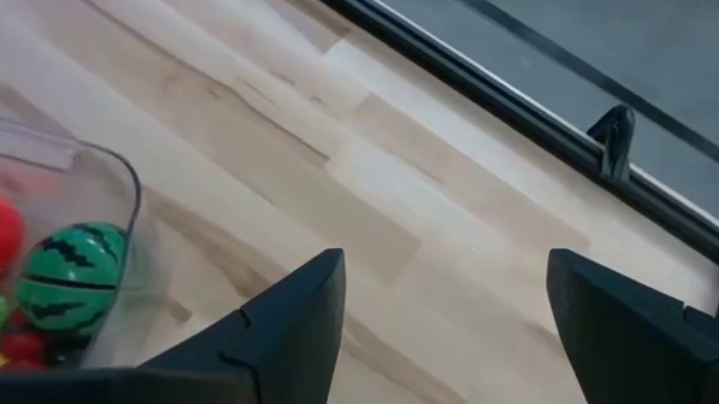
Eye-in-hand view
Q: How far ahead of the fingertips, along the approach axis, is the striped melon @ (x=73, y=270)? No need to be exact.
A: 11 centimeters
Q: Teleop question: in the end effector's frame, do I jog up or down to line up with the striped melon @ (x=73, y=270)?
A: down
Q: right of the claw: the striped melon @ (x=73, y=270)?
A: no
